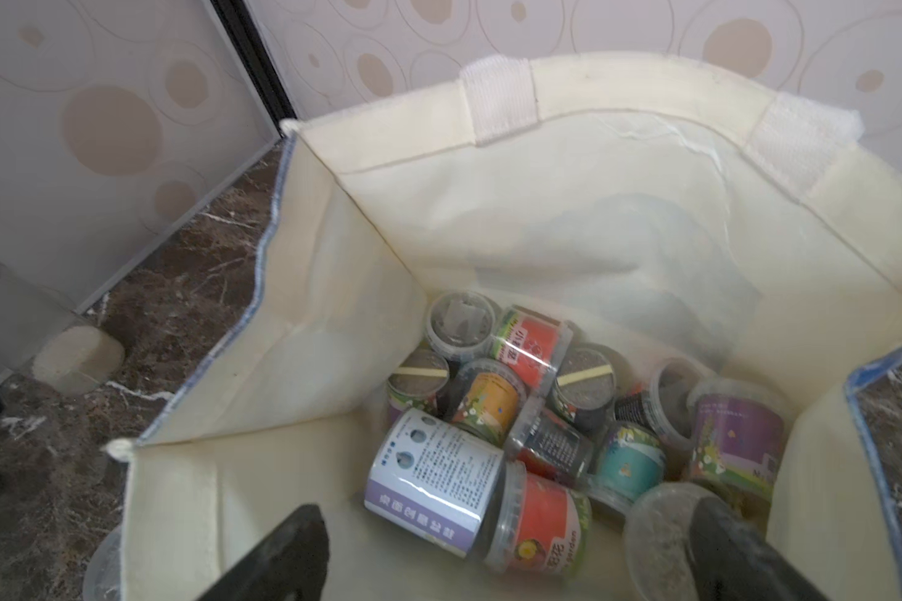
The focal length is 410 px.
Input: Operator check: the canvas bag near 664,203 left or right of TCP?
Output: Right, that's it.
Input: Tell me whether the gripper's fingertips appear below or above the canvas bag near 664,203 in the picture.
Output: In the picture, the gripper's fingertips are below the canvas bag near 664,203.
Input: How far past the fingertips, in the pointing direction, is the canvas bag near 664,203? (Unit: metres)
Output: That'd be 0.206 m.
